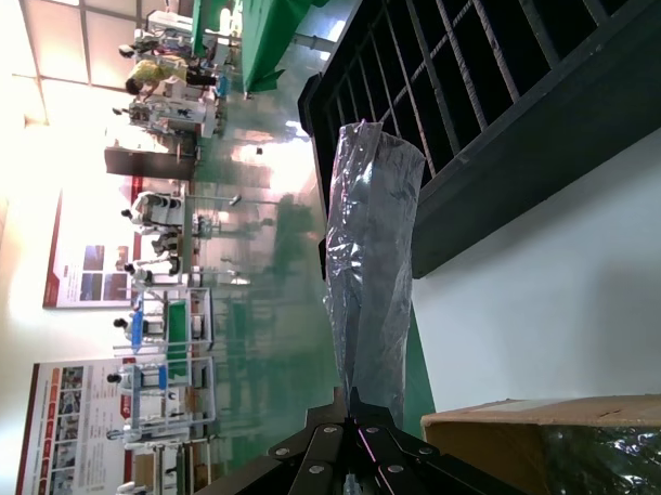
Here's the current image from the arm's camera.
The range from the camera to the surface at (x=216, y=5) is 15.6 feet.
Along the camera's viewing axis, the surface at (x=160, y=205) is 15.0 feet out.
The surface at (x=35, y=25) is at a depth of 18.7 feet.
The depth of the surface at (x=277, y=170) minus the depth of the surface at (x=525, y=39) comes out to 11.9 feet.
The camera sees the surface at (x=30, y=349) at a depth of 20.4 feet.
